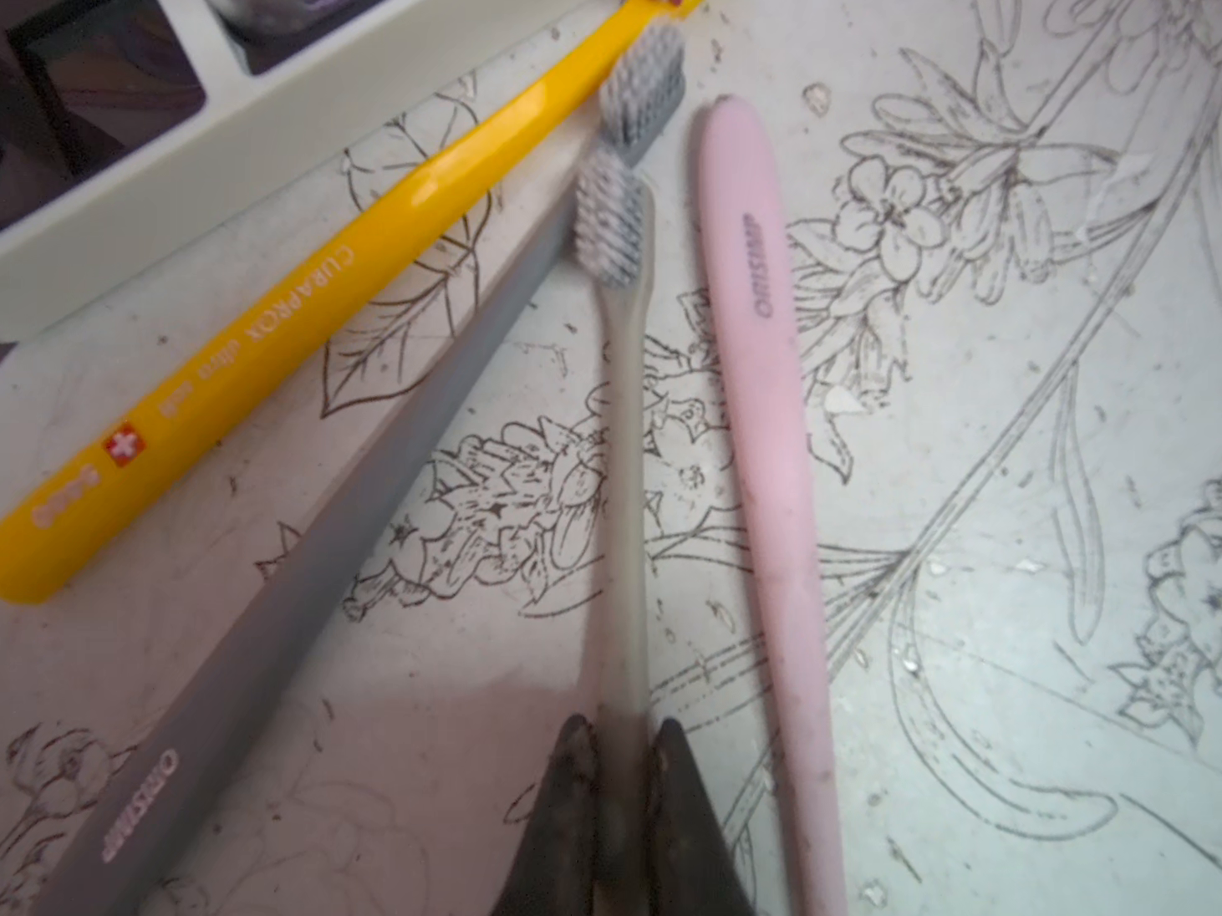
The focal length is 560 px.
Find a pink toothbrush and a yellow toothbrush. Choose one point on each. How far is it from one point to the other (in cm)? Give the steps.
Pink toothbrush: pixel (738, 183), depth ≈ 10.6 cm
Yellow toothbrush: pixel (36, 549), depth ≈ 9.6 cm
Difference in the image plane ≈ 13.8 cm
Depth difference = 10.6 − 9.6 = 1.0 cm
Distance = √(difference in the image plane² + depth difference²) = √(13.8² + 1.0²) = 13.8 cm
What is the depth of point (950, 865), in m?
0.10
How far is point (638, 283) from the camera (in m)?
0.11
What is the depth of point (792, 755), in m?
0.10
